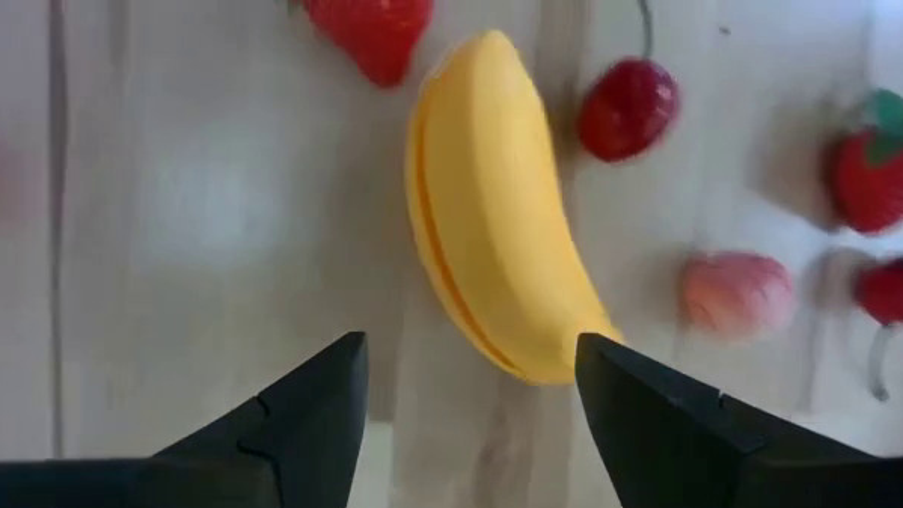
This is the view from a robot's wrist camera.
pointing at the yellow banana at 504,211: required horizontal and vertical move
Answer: Right: 0.2 in, then up: 1.2 in
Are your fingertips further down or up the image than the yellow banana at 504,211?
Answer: Down
